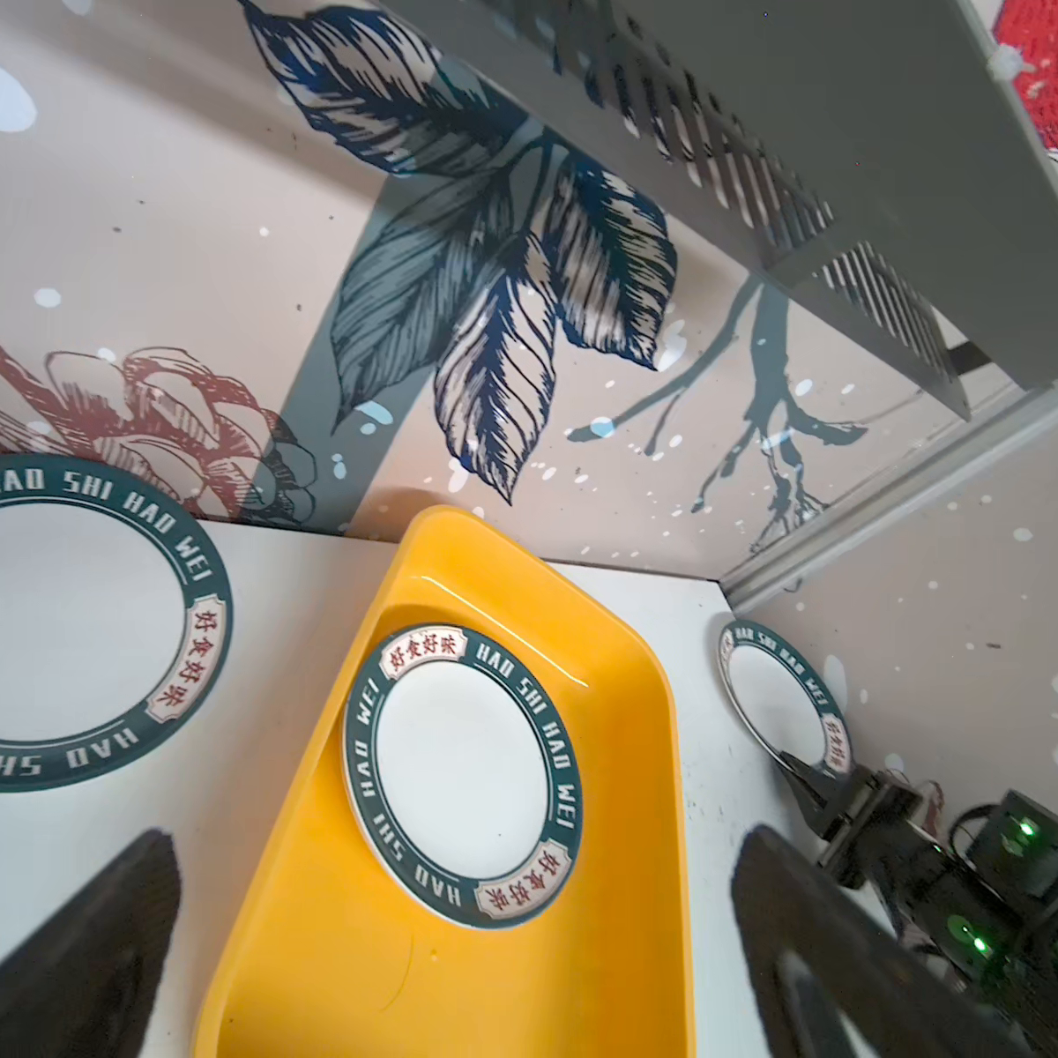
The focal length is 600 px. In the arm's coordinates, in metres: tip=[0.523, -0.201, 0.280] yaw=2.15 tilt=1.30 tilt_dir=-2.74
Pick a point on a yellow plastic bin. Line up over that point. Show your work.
Yellow plastic bin: at (347, 972)
Spot straight below the gripper: (116, 1047)
Gap right in the image ≈ 0.100 m
Gap up in the image ≈ 0.032 m
Image right, in the arm's axes = (cos(yaw), sin(yaw)) = (cos(2.15), sin(2.15)) = (-0.547, 0.837)
Image up, in the arm's axes = (-sin(yaw), cos(yaw)) = (-0.837, -0.547)
Move = gap right · image right + gap up · image up = 0.100 · (-0.547, 0.837) + 0.032 · (-0.837, -0.547) = (-0.081, 0.066) m
Goal = tip + move = (0.523, -0.201) + (-0.081, 0.066) = (0.442, -0.135) m
Distance to move = √((-0.081)² + 0.066²) = 0.104 m
Lined up before moving (within 0.02 m)? 0.104 ≥ 0.02, so no
